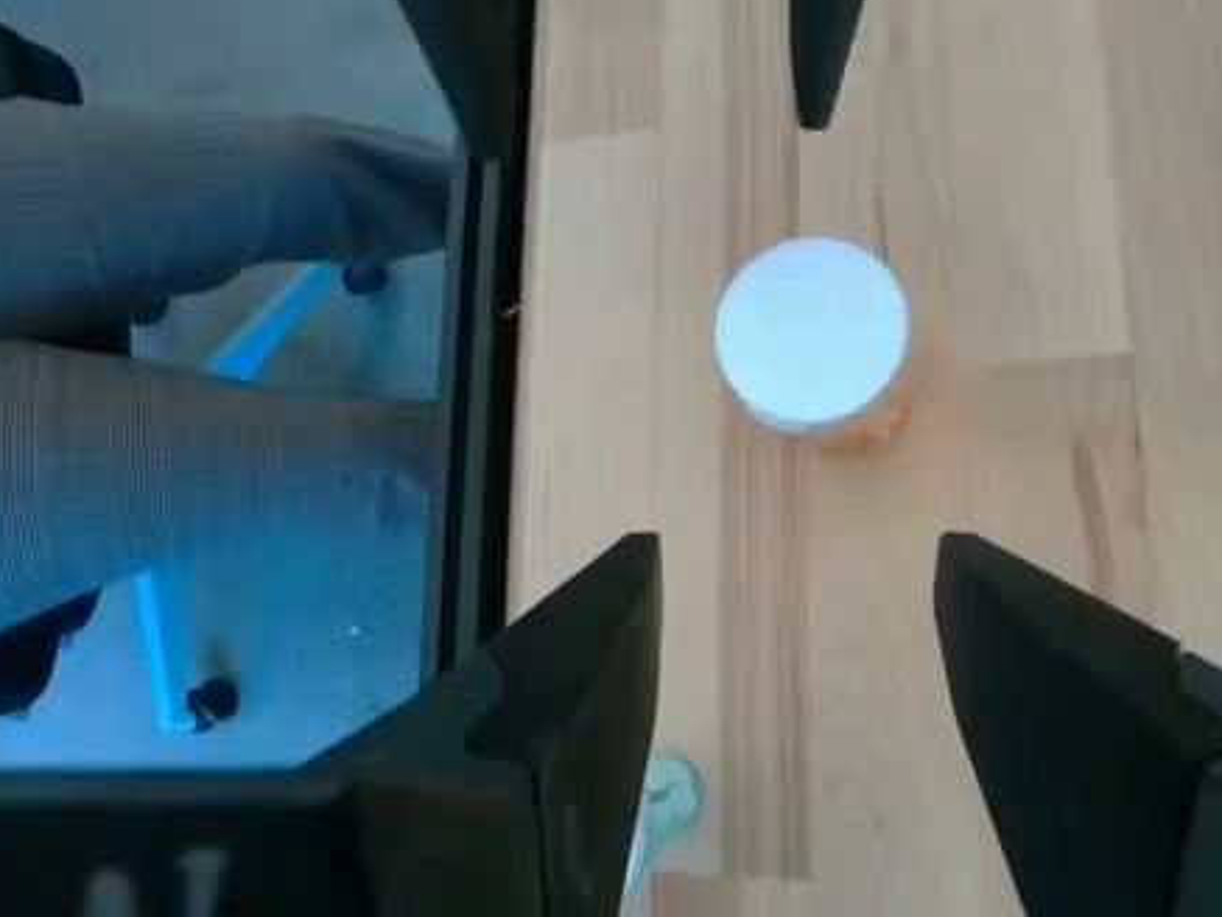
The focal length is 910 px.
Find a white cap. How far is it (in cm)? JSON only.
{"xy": [809, 325], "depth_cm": 21.3}
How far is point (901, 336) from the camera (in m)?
0.207
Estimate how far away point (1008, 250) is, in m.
0.269
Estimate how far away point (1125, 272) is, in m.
0.259
